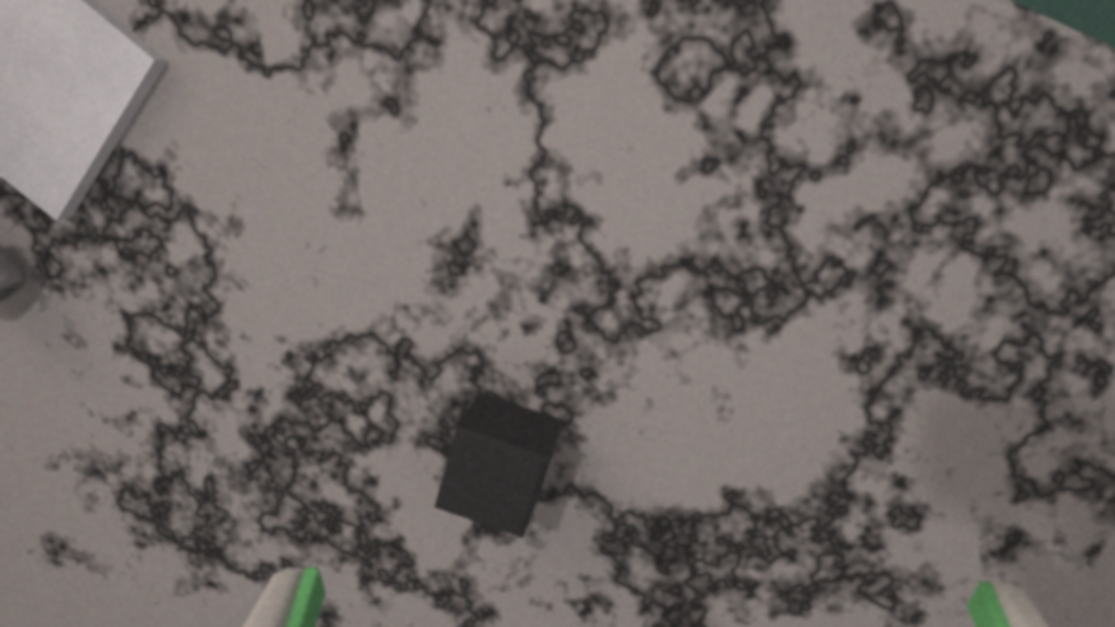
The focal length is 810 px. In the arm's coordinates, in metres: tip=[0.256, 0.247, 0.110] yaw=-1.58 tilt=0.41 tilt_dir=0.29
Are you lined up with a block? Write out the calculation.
Block: pixel (498, 465)
Going straight down, the gripper lands at: (679, 290)
Offset right in the image ≈ -0.056 m
Offset up in the image ≈ -0.054 m
Image right, in the arm's axes = (cos(yaw), sin(yaw)) = (cos(-1.58), sin(-1.58)) = (-0.009, -1.000)
Image up, in the arm's axes = (-sin(yaw), cos(yaw)) = (1.000, -0.009)
Move = offset right × image right + offset up × image up = -0.056 × (-0.009, -1.000) + (-0.054) × (1.000, -0.009) = (-0.053, 0.056) m
New position = tip + move = (0.256, 0.247) + (-0.053, 0.056) = (0.203, 0.303) m
Length of the move = √((-0.053)² + 0.056²) = 0.077 m
Lined up (within 0.02 m)? 0.077 ≥ 0.02, so no
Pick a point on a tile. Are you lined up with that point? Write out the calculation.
Tile: pixel (62, 79)
Going straight down, the gripper lands at: (679, 290)
Offset right in the image ≈ -0.211 m
Offset up in the image ≈ 0.063 m
Image right, in the arm's axes = (cos(yaw), sin(yaw)) = (cos(-1.58), sin(-1.58)) = (-0.009, -1.000)
Image up, in the arm's axes = (-sin(yaw), cos(yaw)) = (1.000, -0.009)
Move = offset right × image right + offset up × image up = -0.211 × (-0.009, -1.000) + 0.063 × (1.000, -0.009) = (0.065, 0.210) m
New position = tip + move = (0.256, 0.247) + (0.065, 0.210) = (0.321, 0.457) m
Length of the move = √(0.065² + 0.210²) = 0.220 m
Lined up (within 0.02 m)? 0.220 ≥ 0.02, so no
